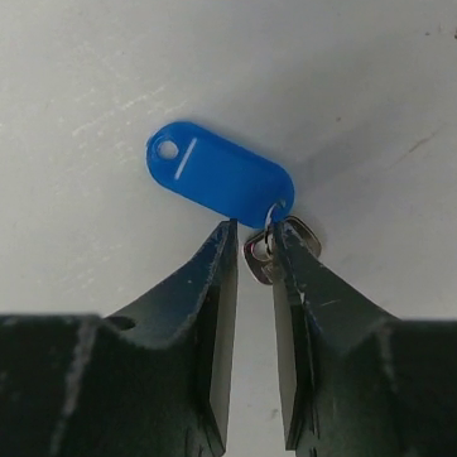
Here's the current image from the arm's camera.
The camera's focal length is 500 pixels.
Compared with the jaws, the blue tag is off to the left.
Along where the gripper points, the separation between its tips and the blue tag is 2 centimeters.
